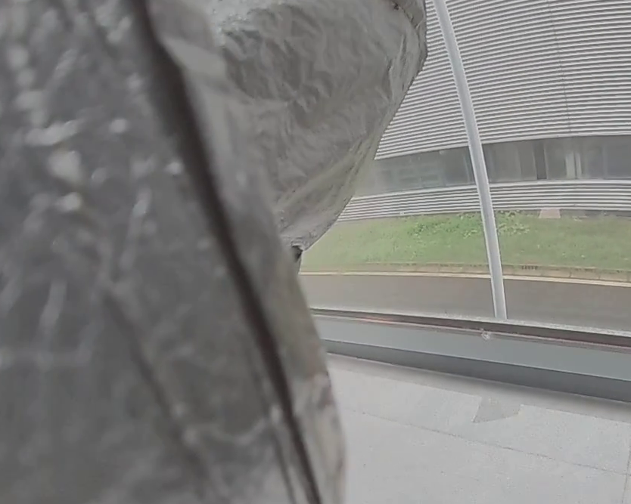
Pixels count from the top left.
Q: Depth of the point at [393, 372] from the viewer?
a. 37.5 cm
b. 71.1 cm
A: b. 71.1 cm
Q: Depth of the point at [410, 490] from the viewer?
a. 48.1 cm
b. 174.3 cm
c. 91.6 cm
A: a. 48.1 cm
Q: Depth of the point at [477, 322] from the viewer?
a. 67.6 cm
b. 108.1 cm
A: a. 67.6 cm
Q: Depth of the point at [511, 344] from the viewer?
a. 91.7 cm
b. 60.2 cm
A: b. 60.2 cm
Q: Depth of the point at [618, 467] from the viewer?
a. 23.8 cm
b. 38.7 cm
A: b. 38.7 cm
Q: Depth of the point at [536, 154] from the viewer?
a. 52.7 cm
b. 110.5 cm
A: a. 52.7 cm
